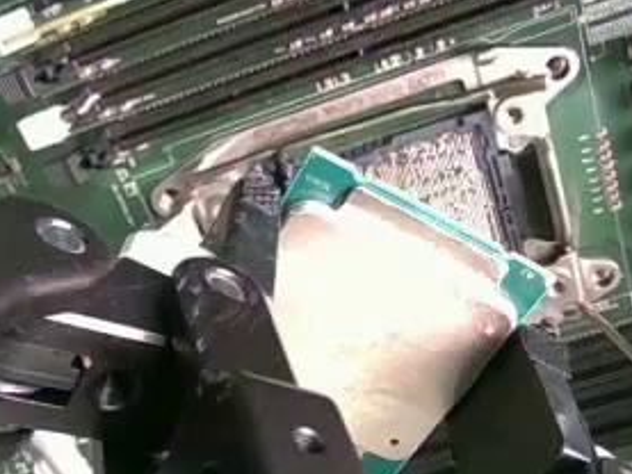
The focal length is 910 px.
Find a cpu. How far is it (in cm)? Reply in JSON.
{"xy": [395, 295], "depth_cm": 14.4}
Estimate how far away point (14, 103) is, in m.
0.204
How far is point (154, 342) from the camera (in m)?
0.112
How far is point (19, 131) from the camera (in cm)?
20.8
